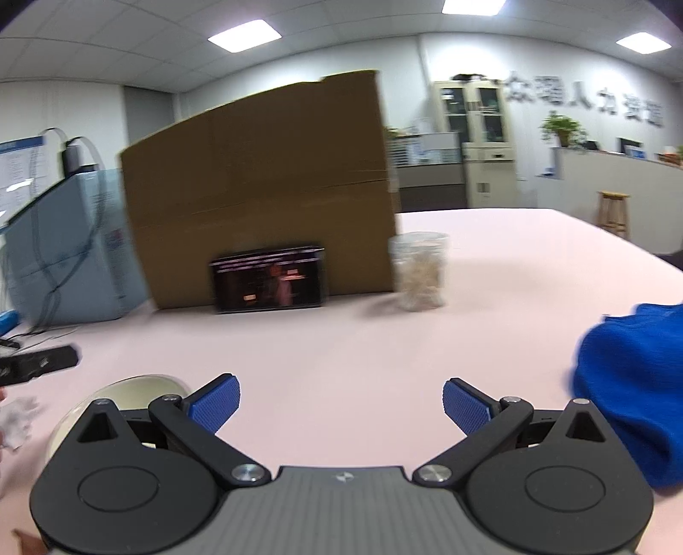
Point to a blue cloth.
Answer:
[632, 384]

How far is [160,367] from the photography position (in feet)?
1.02

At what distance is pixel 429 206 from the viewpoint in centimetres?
221.6

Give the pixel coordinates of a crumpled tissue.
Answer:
(17, 421)

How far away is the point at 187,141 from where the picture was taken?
382 mm

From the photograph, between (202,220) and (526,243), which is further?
(526,243)

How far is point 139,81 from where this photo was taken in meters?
2.68

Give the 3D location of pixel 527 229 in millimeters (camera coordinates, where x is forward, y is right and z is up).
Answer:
(633, 425, 167)

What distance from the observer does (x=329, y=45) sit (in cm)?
316.7

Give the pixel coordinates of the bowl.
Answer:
(141,387)

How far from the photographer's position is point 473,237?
603 mm

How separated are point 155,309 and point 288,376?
372 mm

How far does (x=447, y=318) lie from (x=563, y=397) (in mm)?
161

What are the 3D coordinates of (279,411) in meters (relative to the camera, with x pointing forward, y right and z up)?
(0.230, -0.049, -0.083)

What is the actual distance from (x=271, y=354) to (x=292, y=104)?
30.6cm

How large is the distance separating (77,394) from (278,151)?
0.39 metres

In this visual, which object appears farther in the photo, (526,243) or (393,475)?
(526,243)

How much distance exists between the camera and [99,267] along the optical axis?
1.512ft

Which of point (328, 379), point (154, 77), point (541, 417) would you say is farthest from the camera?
point (154, 77)

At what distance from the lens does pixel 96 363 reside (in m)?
0.33
